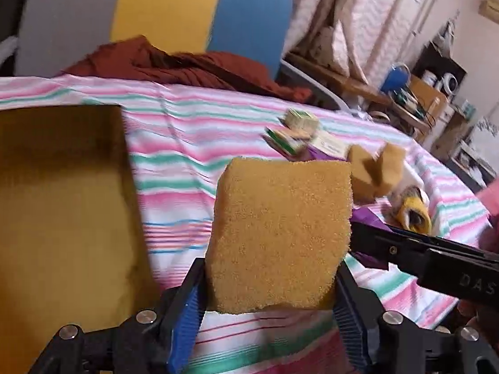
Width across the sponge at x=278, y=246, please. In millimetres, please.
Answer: approx. 54 mm
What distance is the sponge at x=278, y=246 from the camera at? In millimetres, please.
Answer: approx. 100 mm
